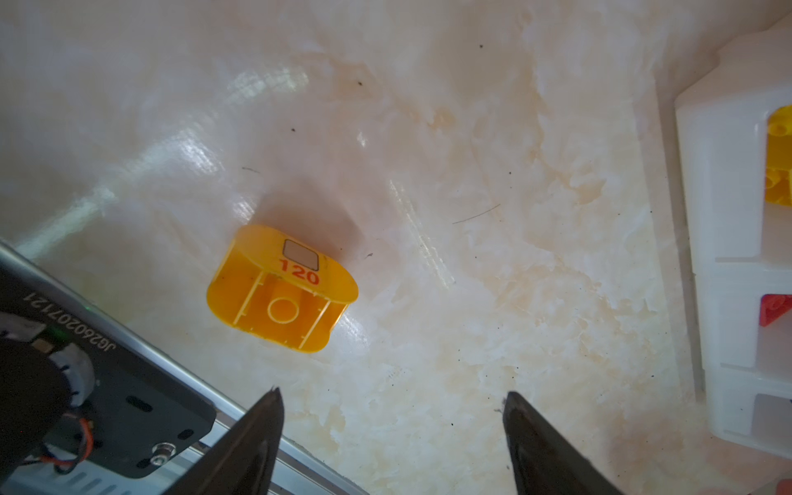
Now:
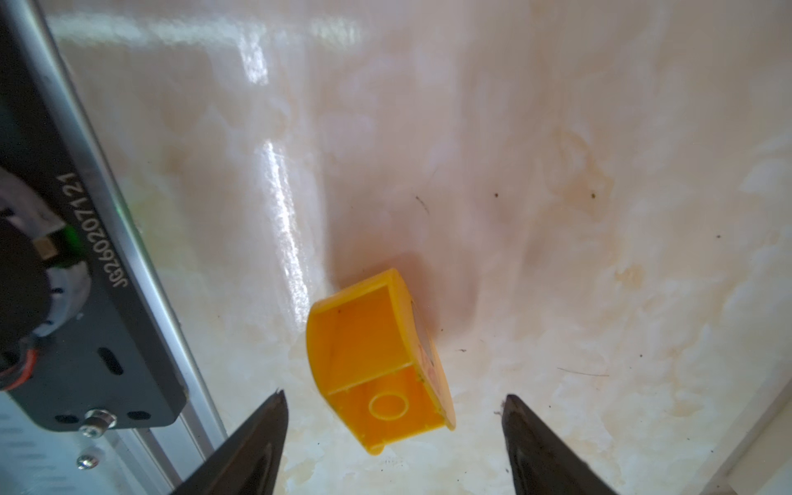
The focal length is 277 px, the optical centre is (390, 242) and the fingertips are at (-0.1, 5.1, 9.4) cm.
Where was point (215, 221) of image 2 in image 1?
[134, 268]
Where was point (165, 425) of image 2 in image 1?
[205, 430]
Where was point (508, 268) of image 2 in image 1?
[346, 173]
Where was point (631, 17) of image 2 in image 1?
out of view
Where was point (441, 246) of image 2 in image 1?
[287, 189]
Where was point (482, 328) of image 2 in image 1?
[369, 229]
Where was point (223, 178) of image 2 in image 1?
[118, 236]
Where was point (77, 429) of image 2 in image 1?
[153, 464]
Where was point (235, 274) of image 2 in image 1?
[173, 296]
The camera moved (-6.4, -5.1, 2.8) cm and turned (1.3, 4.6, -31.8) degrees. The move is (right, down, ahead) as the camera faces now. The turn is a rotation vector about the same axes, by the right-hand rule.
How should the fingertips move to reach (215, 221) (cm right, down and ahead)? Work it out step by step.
In image 1: (134, 268)
Lens distortion: small
With the camera's turn undone = (134, 268) rotated by (-1.3, -4.6, 31.8) degrees = (117, 120)
Parallax in y = 120 − 221 = -101 px
Pixels from centre = 120 − 242 = -122 px
Depth = (focal length × move down − pixels from centre × move ahead) ÷ parallax = (277 × (-5.1) − (-122) × 2.8) ÷ (-101) = (-1412.7 − (-341.6)) ÷ (-101) = -1071.1 ÷ (-101) = 10.6 cm
Right of the camera = (x − centre x) × depth ÷ focal length = (215 − 390) × 10.6 ÷ 277 = -6.7 cm
Down from the camera = (y − centre y) × depth ÷ focal length = (221 − 242) × 10.6 ÷ 277 = -0.8 cm
From the fingertips = (right, down, depth) − fingertips = (-6.7, -0.8, 10.6) − (-0.1, 5.1, 9.4) = (-6.6, -5.9, 1.2) cm
If I closed now, would that point be between the fingertips? no
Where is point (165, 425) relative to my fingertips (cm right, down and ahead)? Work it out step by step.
In image 1: (205, 430)
Lens distortion: small
With the camera's turn undone = (205, 430) rotated by (-1.3, -4.6, 31.8) degrees = (88, 310)
Parallax in y = 310 − 425 = -115 px
Pixels from centre = 310 − 242 = 68 px
Depth = (focal length × move down − pixels from centre × move ahead) ÷ parallax = (277 × (-5.1) − 68 × 2.8) ÷ (-115) = (-1412.7 − 190.4) ÷ (-115) = -1603.1 ÷ (-115) = 13.9 cm
Right of the camera ≈ -11.3 cm
Down from the camera ≈ 8.6 cm
From the fingertips = (right, down, depth) − fingertips = (-11.3, 8.6, 13.9) − (-0.1, 5.1, 9.4) = (-11.2, 3.5, 4.5) cm
If I closed now, would that point be between the fingertips? no
